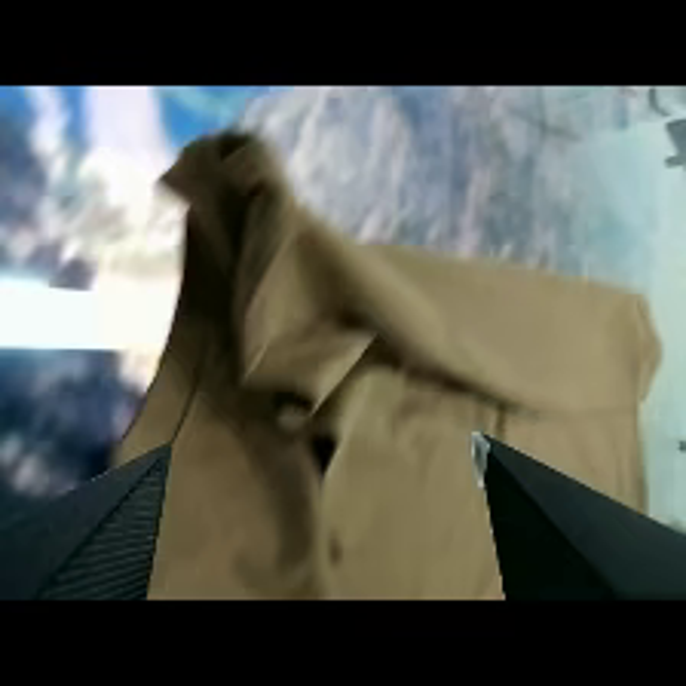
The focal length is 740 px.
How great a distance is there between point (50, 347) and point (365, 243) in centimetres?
21.8

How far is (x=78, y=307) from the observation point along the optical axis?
12.07 inches

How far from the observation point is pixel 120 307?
32.1 cm

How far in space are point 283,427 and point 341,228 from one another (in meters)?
0.14

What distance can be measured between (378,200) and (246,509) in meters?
0.22

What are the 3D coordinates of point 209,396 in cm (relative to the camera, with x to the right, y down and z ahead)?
(-5.1, 2.0, 34.2)

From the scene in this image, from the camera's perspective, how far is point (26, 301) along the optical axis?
0.29 meters

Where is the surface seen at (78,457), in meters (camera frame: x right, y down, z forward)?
(-0.099, 0.042, 0.302)

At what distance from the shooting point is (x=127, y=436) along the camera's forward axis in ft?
1.04

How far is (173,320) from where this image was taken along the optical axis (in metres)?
0.34

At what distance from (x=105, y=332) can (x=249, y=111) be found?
15.1 cm

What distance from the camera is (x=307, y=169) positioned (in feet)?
1.38

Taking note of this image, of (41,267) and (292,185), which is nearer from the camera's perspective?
(41,267)

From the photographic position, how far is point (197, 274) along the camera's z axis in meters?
0.35

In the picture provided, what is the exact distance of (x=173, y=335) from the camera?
337 mm

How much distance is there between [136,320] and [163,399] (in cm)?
3.8

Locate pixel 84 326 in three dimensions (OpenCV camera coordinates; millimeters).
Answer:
(-99, -12, 308)

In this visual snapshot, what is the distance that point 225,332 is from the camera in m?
0.35

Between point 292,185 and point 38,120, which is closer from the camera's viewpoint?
point 38,120
